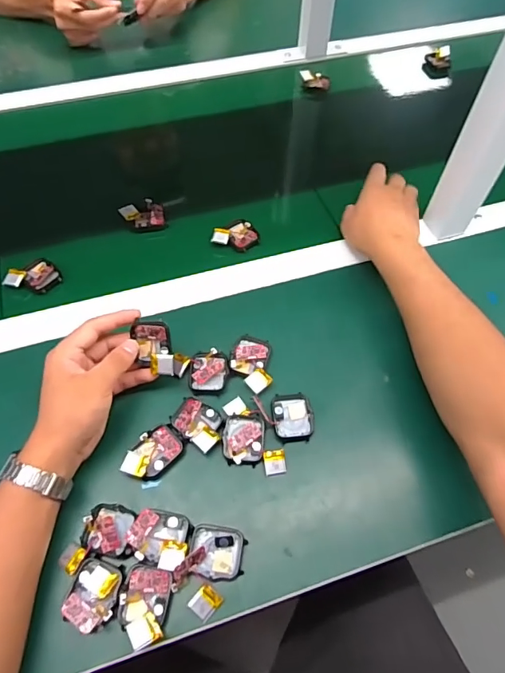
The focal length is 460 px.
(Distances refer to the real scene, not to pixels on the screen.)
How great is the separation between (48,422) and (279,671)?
0.445m

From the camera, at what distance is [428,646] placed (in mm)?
545

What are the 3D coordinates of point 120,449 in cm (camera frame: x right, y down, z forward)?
(-12.1, 10.4, 42.1)

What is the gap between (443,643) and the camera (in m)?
0.557

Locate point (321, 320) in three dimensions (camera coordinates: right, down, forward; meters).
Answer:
(0.078, -0.018, 0.516)

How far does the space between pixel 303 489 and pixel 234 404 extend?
0.329 feet

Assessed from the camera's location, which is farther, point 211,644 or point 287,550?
point 211,644

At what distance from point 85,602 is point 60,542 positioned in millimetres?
52

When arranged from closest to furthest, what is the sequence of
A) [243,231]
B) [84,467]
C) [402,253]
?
[84,467]
[402,253]
[243,231]

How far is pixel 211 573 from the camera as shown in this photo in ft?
1.211

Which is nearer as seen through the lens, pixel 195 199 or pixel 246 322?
pixel 246 322

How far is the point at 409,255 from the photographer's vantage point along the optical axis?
1.506 feet

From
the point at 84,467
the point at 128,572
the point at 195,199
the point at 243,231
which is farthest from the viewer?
the point at 195,199

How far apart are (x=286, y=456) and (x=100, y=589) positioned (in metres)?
0.185

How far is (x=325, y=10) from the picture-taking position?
0.702 metres

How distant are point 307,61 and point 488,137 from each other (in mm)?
436

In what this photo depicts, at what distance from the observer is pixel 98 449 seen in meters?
0.416

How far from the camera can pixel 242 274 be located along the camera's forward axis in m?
0.522

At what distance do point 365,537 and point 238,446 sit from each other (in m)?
0.130

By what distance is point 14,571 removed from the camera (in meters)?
0.338

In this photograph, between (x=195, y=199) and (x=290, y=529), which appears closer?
(x=290, y=529)

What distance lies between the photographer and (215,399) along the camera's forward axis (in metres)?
0.449

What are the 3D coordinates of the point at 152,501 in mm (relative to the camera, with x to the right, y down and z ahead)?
(-87, 143, 399)
